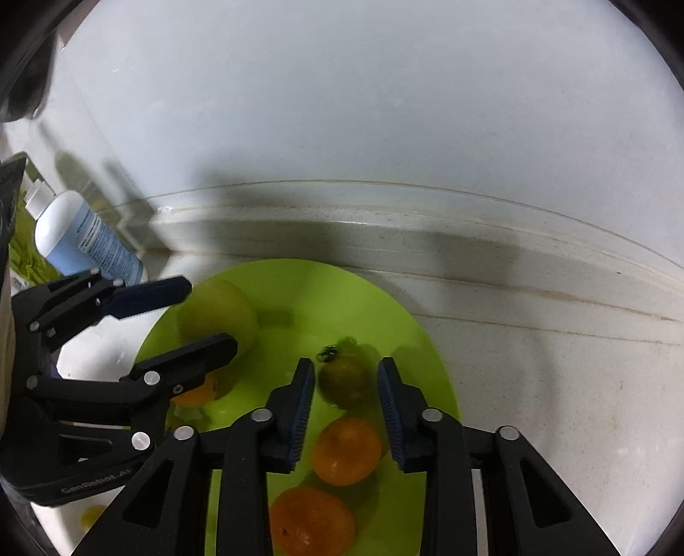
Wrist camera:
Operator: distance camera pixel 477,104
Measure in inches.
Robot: ~3.2 inches.
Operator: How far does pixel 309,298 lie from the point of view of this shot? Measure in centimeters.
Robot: ~16.1 centimeters.
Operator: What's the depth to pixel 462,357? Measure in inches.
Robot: ~5.8 inches.
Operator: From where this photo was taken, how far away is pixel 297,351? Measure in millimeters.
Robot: ~156 millimeters.
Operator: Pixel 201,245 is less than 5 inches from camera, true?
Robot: No.
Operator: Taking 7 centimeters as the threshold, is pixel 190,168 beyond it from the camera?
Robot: Yes.
